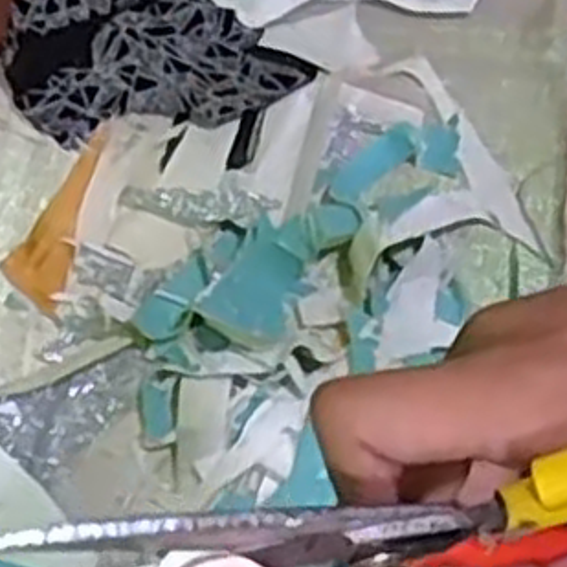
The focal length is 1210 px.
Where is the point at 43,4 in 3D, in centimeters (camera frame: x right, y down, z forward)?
(-14.4, -16.7, 72.6)

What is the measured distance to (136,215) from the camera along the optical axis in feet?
2.34

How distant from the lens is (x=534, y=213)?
73.4 cm

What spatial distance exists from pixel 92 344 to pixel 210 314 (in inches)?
2.78

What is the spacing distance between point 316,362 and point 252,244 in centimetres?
7.7

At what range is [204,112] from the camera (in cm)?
73.4

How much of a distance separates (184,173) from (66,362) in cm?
13.1

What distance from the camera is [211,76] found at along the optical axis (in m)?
0.74

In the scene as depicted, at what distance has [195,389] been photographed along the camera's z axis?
0.68 meters

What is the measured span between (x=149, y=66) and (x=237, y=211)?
0.355 feet

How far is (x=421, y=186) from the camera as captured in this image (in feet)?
2.37

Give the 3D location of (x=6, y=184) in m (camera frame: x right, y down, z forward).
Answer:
(-0.164, -0.059, 0.721)

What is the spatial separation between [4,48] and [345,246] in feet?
0.78

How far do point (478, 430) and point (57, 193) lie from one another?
502 mm

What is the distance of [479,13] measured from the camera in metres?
0.77

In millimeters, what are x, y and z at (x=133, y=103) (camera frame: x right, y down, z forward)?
(-91, -109, 735)

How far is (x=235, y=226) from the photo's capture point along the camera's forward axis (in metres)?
0.71

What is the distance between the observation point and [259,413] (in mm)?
680
